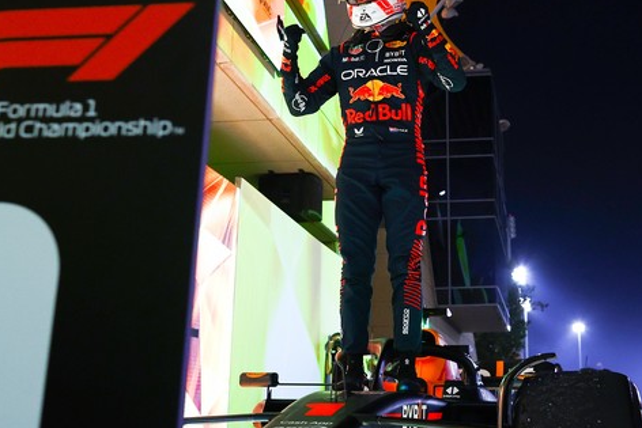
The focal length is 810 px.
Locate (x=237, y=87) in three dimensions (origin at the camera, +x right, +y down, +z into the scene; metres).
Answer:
(-0.67, -1.04, 6.70)

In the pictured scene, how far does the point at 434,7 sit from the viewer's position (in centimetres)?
1888

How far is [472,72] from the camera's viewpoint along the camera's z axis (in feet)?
78.5

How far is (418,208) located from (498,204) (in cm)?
2267

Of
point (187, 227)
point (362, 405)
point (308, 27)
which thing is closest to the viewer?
point (187, 227)

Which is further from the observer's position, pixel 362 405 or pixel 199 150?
pixel 362 405

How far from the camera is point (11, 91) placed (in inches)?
44.3

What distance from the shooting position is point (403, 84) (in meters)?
3.42

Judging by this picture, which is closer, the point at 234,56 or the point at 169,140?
the point at 169,140

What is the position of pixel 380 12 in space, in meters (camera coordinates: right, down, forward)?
(0.26, -0.89, 3.53)

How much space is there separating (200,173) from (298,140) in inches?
281

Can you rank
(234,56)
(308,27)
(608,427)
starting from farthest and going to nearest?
(308,27) → (234,56) → (608,427)

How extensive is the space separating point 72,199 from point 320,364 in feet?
29.0

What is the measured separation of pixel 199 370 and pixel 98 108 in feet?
17.6

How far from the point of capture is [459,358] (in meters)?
3.06

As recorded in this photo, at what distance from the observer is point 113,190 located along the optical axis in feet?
3.48

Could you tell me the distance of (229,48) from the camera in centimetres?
624

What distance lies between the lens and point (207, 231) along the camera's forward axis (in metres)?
6.57

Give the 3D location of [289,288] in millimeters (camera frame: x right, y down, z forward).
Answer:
(-303, 755, 8461)

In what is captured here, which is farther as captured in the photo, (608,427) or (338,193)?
(338,193)

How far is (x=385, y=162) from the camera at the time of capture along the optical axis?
132 inches

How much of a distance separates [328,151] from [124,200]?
818cm

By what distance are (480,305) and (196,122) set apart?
78.2ft
